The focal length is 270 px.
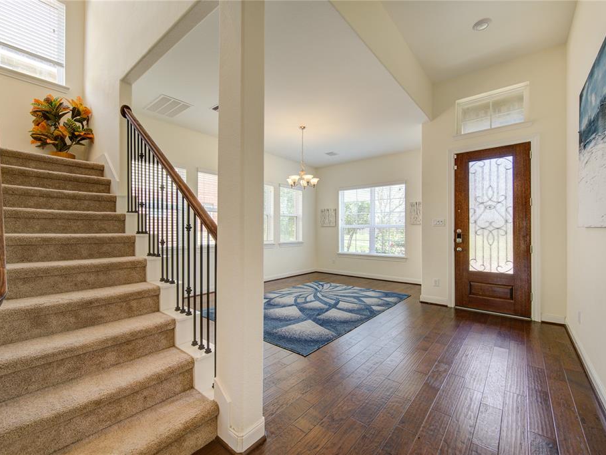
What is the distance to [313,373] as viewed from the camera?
88.0 inches

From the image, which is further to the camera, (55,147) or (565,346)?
(55,147)

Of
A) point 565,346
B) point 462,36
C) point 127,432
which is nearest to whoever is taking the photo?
point 127,432

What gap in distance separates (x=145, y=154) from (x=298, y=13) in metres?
1.91

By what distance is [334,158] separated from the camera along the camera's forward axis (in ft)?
21.7

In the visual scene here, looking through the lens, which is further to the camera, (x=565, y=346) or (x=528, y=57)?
(x=528, y=57)

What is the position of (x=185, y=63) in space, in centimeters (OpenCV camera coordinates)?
(-128, -177, 294)

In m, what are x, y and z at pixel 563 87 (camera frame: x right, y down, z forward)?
(3.19, -1.72, 3.44)

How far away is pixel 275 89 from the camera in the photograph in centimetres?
347

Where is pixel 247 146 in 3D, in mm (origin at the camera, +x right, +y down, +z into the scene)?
(-297, -430, 1453)

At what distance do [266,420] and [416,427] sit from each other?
904 millimetres

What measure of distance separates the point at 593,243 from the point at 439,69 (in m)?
2.96

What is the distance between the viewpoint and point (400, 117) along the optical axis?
14.0 feet

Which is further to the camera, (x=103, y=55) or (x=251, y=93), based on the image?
(x=103, y=55)

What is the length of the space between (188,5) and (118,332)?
7.95 feet

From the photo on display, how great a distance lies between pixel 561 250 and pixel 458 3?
3.06m

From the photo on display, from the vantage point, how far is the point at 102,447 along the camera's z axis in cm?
122

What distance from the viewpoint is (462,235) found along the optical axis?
13.3 feet

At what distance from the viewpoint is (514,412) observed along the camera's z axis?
1.80 metres

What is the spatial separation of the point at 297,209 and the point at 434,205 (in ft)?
11.4

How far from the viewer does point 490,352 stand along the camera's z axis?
8.70 ft

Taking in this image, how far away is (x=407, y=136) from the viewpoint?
17.0 feet

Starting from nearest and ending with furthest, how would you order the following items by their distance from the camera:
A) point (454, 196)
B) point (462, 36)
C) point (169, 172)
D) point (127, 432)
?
point (127, 432) → point (169, 172) → point (462, 36) → point (454, 196)
